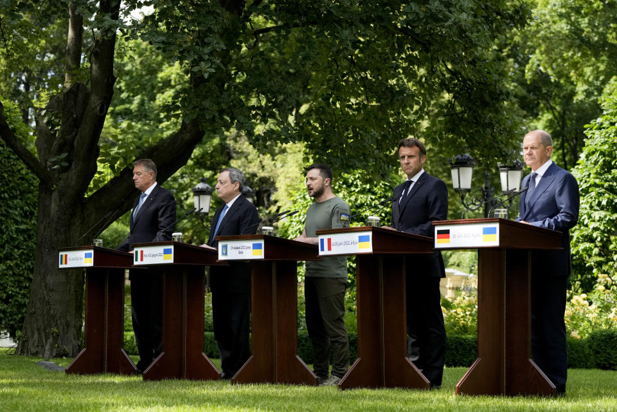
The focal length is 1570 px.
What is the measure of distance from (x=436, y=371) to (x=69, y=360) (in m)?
10.1

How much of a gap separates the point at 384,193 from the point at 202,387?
26589 millimetres

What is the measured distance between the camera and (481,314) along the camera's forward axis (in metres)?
12.4

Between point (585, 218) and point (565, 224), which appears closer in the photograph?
point (565, 224)

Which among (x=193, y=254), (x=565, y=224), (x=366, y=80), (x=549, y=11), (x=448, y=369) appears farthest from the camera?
(x=549, y=11)

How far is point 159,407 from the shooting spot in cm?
1089

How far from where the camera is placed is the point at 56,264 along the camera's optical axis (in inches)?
960

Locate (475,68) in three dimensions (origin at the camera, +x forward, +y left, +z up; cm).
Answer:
(2545, -272, 223)

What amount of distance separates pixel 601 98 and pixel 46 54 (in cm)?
2472

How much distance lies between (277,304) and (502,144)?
40.9ft

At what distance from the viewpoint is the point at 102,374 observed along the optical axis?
17.3 meters

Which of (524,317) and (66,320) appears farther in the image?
(66,320)

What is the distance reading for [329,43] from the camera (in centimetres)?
2264

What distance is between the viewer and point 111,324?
18328 millimetres

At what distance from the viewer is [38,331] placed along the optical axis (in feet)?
79.2

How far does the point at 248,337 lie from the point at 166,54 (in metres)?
5.46

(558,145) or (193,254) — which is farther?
(558,145)

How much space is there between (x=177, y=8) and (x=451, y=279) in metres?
53.0

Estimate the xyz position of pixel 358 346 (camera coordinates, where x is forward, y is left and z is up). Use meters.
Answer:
(13.33, -0.43, -1.19)

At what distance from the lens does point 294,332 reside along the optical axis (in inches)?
592

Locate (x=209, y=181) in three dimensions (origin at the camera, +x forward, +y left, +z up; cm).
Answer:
(6106, 384, 96)

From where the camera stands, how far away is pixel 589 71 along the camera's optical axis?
55.4 m

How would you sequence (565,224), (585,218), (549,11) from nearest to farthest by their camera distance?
(565,224) < (585,218) < (549,11)
